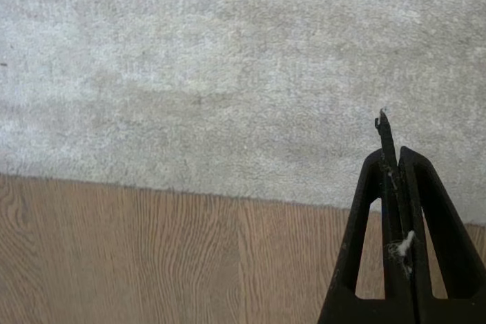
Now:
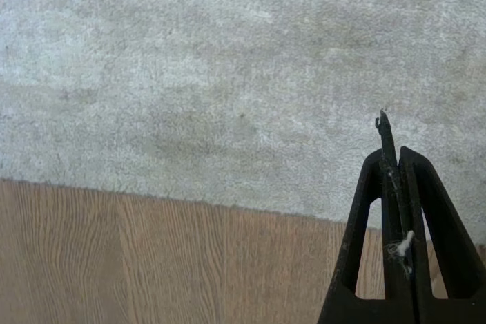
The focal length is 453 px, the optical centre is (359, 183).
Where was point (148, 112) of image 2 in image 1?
[282, 115]
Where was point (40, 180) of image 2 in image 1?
[163, 187]
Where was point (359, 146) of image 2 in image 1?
out of view
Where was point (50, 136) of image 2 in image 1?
[178, 142]
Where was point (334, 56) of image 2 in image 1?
[480, 55]
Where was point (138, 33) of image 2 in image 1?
[280, 35]
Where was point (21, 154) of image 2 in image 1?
[145, 160]
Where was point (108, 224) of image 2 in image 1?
[227, 229]
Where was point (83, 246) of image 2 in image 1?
[199, 253]
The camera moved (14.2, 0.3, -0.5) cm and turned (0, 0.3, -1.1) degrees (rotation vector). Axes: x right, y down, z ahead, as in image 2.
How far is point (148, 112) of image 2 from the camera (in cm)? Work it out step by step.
Match in image 1: (282, 115)
Lens distortion: small
With the camera's turn undone = (282, 115) rotated by (0, -0.3, 1.1) degrees = (281, 113)
Disparity in x = 281 - 148 = 133 px
Pixels from centre = 281 - 359 = -78 px
Depth = (focal length * move right - pixels from centre * move ahead) / disparity = (453 * 14.2 - (-78) * (-0.5)) / 133 = (6432.6 - 39) / 133 = 6393.6 / 133 = 48.1 cm
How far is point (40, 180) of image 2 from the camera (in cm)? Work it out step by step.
Match in image 1: (163, 187)
Lens distortion: small
With the camera's turn undone = (163, 187) rotated by (0, -0.3, 1.1) degrees = (160, 183)
Disparity in x = 160 - 40 = 120 px
Pixels from centre = 160 - 359 = -199 px
Depth = (focal length * move right - pixels from centre * move ahead) / disparity = (453 * 14.2 - (-199) * (-0.5)) / 120 = (6432.6 - 99.5) / 120 = 6333.1 / 120 = 52.8 cm
